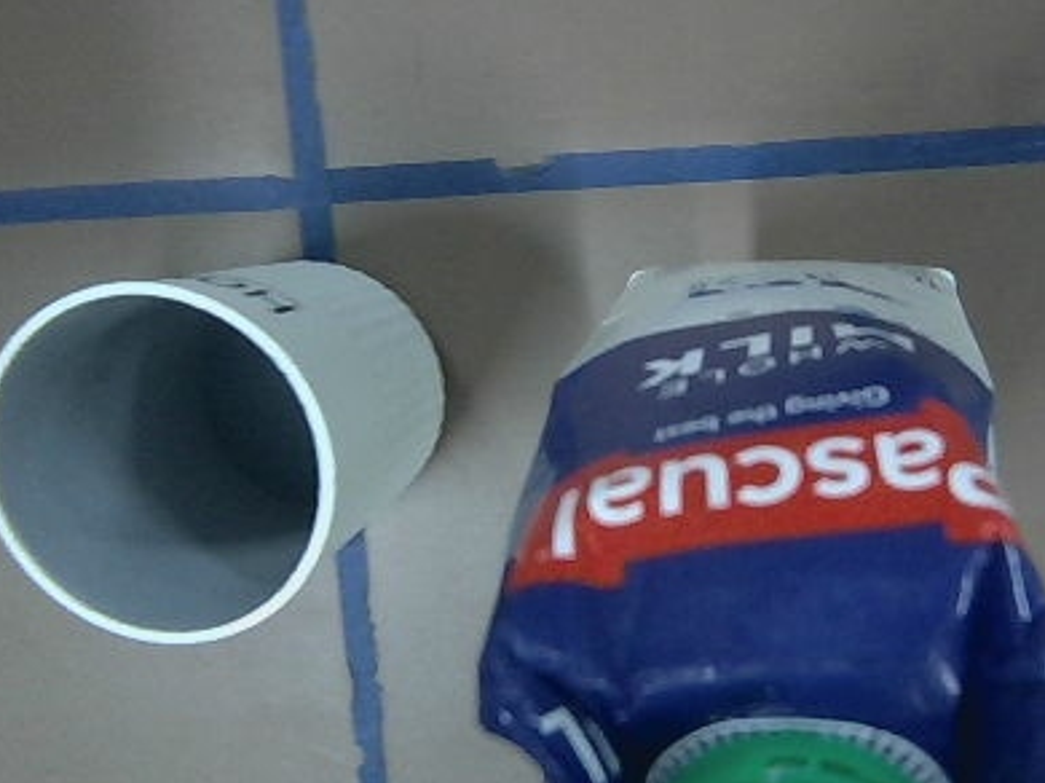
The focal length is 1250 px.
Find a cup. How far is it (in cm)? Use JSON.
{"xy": [175, 443], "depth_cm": 35.6}
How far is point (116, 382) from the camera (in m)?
0.327
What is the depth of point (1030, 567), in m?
0.119
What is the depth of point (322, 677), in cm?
38.7
